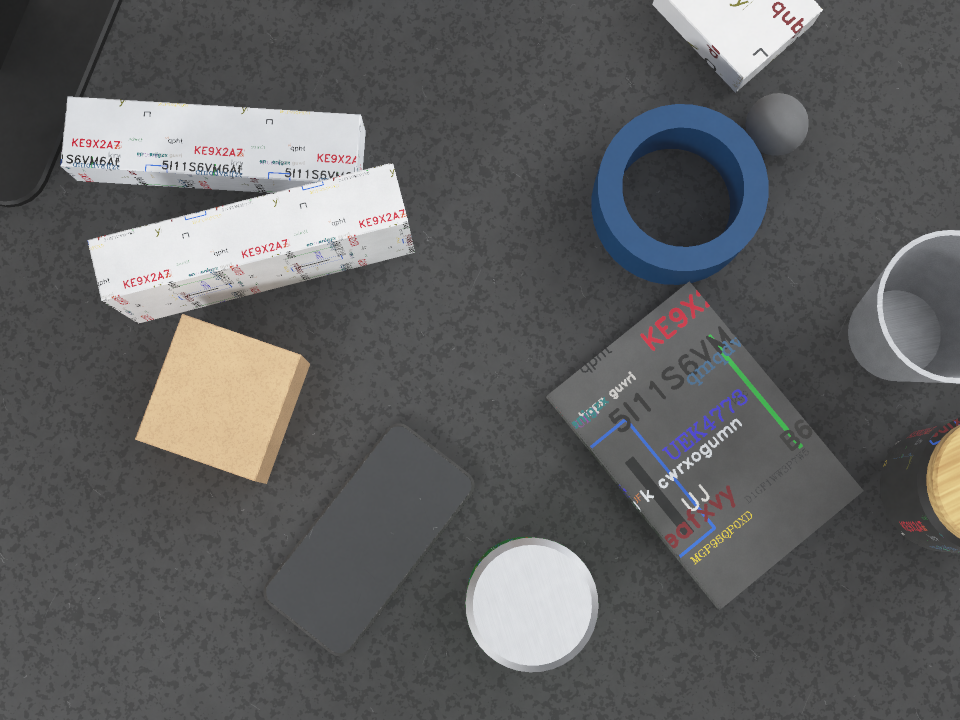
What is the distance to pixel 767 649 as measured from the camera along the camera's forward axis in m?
0.867

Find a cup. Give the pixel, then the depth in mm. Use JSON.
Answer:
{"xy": [913, 314], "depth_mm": 890}

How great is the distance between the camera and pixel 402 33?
916mm

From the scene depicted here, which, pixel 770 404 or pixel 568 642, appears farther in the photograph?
pixel 770 404

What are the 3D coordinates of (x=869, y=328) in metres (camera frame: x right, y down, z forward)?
(0.230, -0.019, 0.814)

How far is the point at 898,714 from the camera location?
0.863m

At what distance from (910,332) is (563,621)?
1.019 ft

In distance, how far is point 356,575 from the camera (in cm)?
86.4

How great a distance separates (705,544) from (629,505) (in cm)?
5.4

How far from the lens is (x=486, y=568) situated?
0.764 m

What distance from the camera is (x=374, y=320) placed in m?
0.892

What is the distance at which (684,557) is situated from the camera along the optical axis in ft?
2.827

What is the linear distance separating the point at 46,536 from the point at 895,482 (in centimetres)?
53.2

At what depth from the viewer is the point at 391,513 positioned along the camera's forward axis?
2.851 feet

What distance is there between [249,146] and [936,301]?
0.448 m

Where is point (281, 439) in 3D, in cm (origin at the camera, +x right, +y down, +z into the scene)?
(-12.6, 5.1, 87.7)

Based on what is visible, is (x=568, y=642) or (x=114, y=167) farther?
(x=114, y=167)

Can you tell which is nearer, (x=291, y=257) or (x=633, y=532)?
(x=291, y=257)
